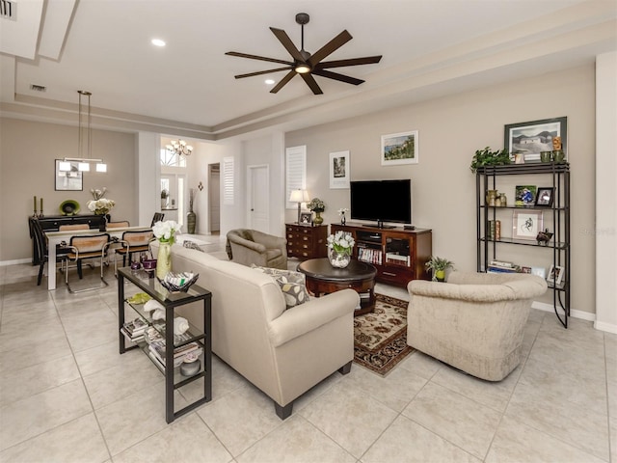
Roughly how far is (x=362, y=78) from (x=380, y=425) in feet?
13.9

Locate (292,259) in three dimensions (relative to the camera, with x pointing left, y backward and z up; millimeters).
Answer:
(339, -6742, -605)

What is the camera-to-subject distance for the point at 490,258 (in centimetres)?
416

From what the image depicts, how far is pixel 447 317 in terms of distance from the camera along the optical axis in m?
2.38

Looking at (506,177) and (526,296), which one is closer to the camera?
(526,296)

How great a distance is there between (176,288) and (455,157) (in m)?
4.01

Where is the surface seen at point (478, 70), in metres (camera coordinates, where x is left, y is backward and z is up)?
(-1.92, -3.58, 1.81)

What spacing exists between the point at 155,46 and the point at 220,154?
226 inches

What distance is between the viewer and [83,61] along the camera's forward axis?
13.4 ft

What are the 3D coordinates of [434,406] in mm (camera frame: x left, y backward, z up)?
(-814, -2049, -1132)

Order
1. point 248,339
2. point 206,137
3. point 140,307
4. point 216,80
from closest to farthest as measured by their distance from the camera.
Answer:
point 248,339, point 140,307, point 216,80, point 206,137

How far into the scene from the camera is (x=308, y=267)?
3.62 meters

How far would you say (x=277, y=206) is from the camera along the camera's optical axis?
7113mm

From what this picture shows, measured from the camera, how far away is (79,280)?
5035mm

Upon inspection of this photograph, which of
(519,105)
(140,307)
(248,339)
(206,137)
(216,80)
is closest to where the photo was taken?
(248,339)

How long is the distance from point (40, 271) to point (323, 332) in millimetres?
4956

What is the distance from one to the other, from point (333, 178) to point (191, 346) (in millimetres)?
4423

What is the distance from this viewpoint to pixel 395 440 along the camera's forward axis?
1.76 m

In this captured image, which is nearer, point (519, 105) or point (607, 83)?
point (607, 83)

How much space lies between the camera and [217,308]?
2277 mm

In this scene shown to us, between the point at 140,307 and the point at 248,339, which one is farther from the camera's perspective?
the point at 140,307

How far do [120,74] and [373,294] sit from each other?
4.60 metres

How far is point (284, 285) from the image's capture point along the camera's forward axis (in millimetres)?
2127
